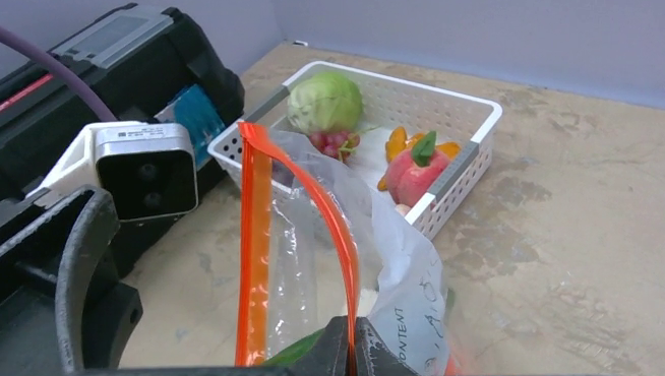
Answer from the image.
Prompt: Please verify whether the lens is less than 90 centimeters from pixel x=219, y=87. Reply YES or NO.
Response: YES

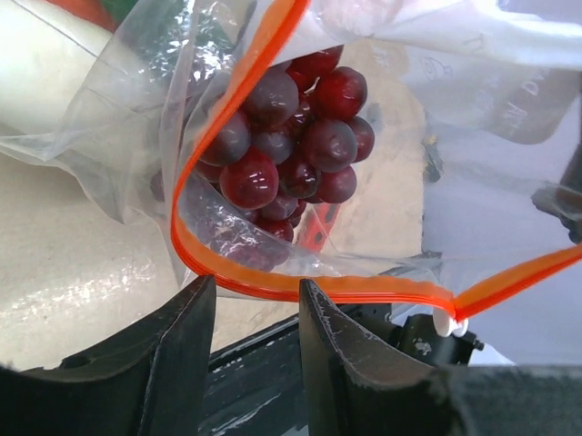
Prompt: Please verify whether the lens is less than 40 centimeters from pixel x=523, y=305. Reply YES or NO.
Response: NO

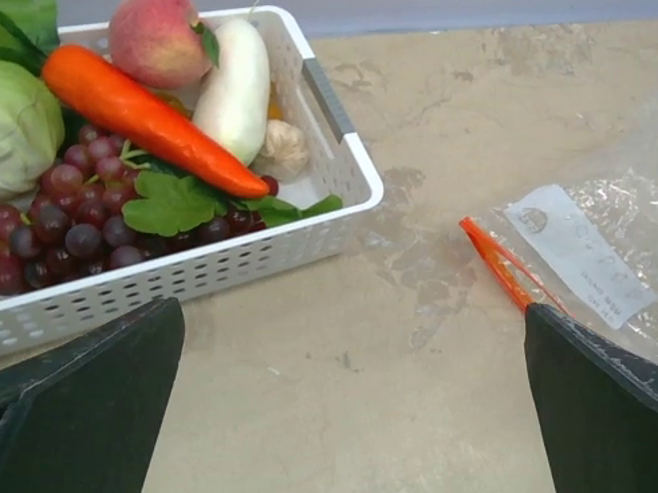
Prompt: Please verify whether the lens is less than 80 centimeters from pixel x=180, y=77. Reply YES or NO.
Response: YES

